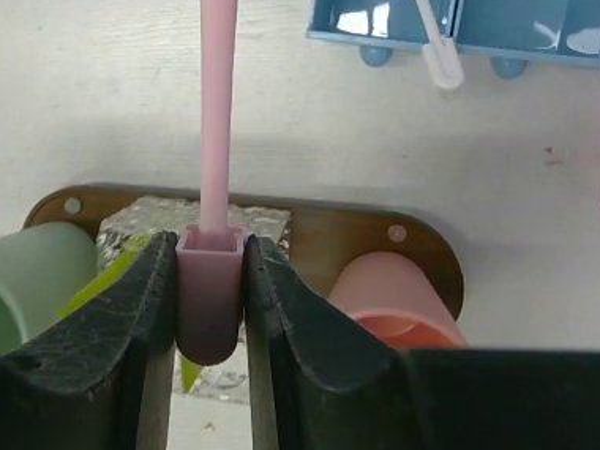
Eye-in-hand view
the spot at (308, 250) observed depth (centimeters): 41.9
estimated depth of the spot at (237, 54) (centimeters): 41.3
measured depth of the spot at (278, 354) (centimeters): 8.2
